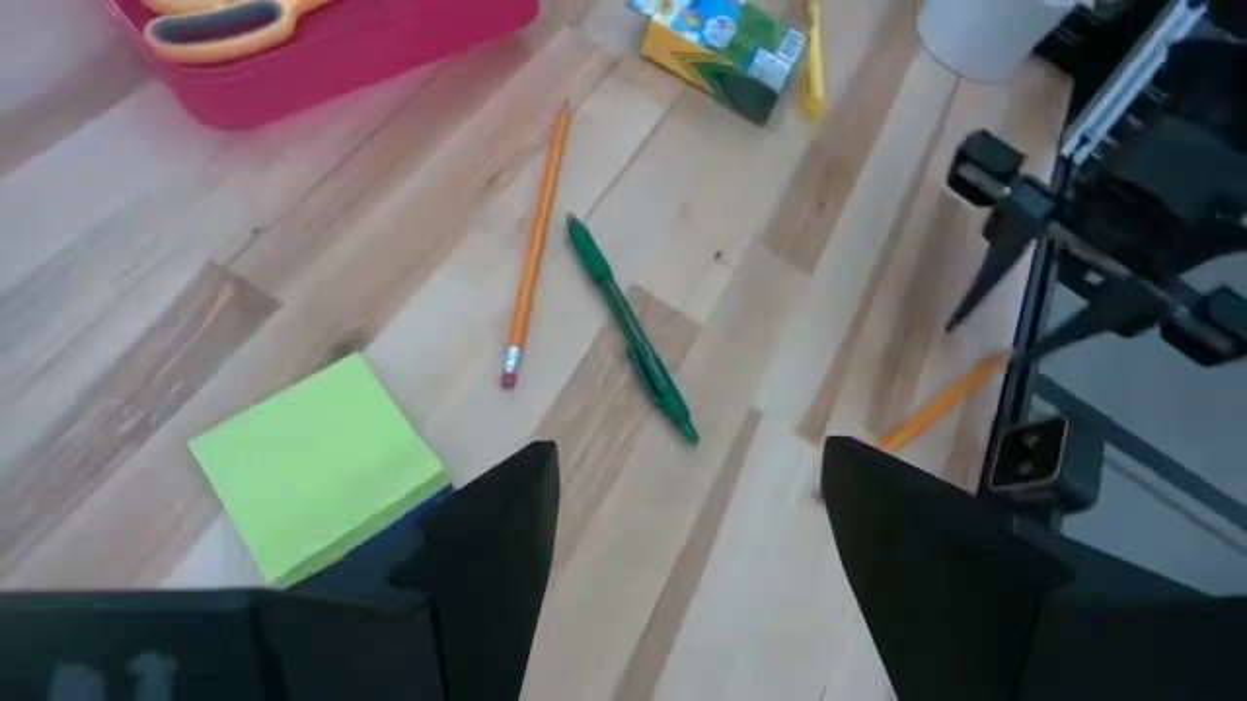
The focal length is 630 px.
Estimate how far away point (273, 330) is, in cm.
29.5
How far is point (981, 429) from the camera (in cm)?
38.6
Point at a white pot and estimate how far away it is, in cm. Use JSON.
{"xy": [981, 36], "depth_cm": 49.7}
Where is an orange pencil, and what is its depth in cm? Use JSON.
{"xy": [527, 293], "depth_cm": 33.3}
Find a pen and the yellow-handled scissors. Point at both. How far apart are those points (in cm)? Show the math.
Pen: at (647, 363), depth ≈ 33.3 cm
Yellow-handled scissors: at (201, 32), depth ≈ 32.9 cm
Offset across the image ≈ 29.3 cm
Depth offset = 33.3 − 32.9 = 0.4 cm
Distance = √(offset across the image² + depth offset²) = √(29.3² + 0.4²) = 29.3 cm
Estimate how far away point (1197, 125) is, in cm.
28.7
